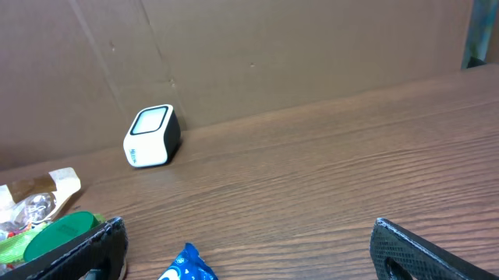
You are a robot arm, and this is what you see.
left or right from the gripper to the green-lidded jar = left
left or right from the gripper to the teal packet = left
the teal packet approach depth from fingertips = 9.9cm
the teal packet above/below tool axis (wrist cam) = down by 14.7cm
